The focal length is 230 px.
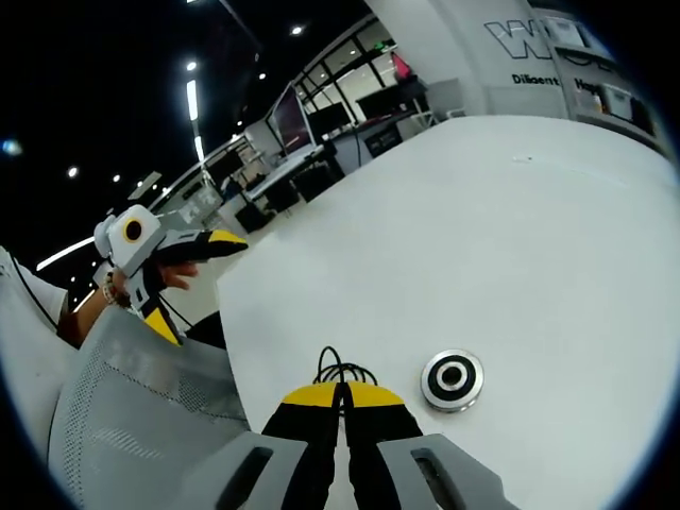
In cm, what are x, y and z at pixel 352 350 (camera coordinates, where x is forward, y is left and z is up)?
(19.2, -0.8, -7.1)

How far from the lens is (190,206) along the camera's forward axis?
4.086 m

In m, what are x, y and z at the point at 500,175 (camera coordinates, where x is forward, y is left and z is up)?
(0.277, -0.258, 0.155)

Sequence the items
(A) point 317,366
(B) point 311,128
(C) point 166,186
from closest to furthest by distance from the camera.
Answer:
(A) point 317,366 < (B) point 311,128 < (C) point 166,186

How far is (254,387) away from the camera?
0.204 meters

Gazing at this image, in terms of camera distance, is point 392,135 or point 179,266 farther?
point 392,135

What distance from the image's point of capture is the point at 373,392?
87 mm

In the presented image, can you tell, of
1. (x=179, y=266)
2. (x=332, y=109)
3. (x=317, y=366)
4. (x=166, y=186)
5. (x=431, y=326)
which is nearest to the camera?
(x=431, y=326)

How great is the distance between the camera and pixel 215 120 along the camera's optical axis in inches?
122.72

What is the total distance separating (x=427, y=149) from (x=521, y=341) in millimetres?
553

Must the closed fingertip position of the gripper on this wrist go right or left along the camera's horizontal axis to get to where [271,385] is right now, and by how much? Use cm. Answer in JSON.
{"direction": "left", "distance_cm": 7.6}

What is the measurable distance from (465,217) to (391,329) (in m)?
0.175

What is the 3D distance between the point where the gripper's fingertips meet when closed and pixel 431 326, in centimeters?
8.5

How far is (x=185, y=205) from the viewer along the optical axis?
4.017m

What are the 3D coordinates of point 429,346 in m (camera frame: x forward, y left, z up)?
(0.160, -0.068, -0.060)

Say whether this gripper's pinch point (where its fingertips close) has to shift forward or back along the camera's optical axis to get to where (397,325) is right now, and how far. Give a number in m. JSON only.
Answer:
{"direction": "forward", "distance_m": 0.063}

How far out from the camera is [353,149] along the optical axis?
171.6 cm

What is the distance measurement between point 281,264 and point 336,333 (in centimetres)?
20.9

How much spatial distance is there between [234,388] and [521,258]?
1.187ft

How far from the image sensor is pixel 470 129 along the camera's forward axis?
53.1cm

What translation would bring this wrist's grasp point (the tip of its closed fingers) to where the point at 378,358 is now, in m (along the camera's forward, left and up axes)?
(0.048, -0.025, -0.011)

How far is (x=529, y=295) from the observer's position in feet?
0.458

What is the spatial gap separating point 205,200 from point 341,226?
511.1cm

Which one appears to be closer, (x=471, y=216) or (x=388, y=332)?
(x=388, y=332)

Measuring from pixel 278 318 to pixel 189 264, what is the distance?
140mm

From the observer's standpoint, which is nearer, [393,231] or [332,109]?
[393,231]

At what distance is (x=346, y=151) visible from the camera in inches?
67.84
